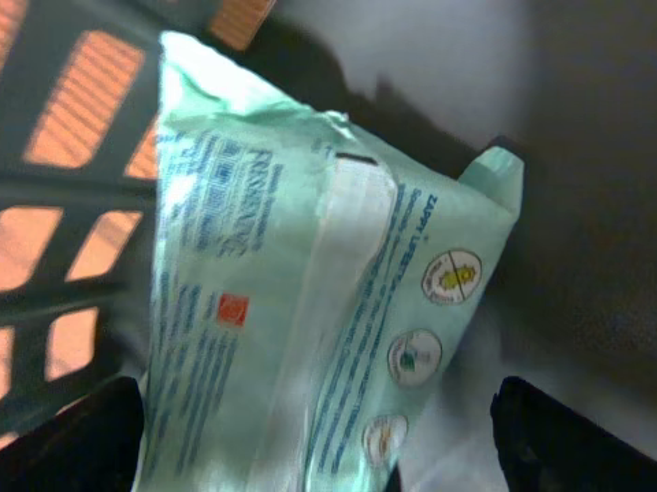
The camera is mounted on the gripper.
What depth does the camera see the spot at x=65, y=416 at (m)? Number only.
=> 0.075
What depth does the camera see the spot at x=485, y=62 at (m)? Number only.
=> 0.103
What depth does the camera see the spot at x=415, y=345 at (m)? Number only.
=> 0.097
